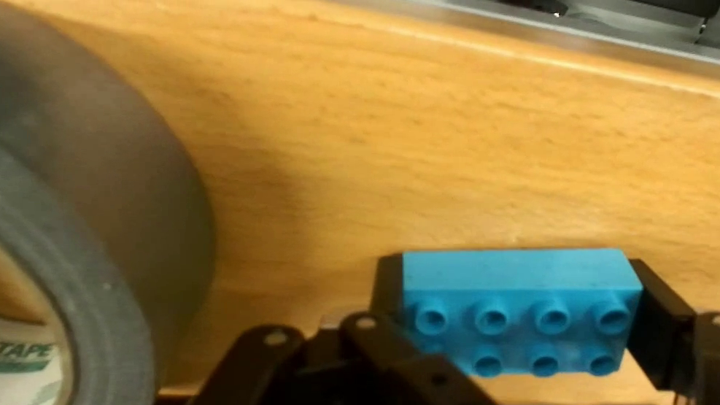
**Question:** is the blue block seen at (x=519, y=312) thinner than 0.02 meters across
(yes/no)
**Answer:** No.

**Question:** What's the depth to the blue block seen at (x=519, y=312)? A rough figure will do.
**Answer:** 0.14 meters.

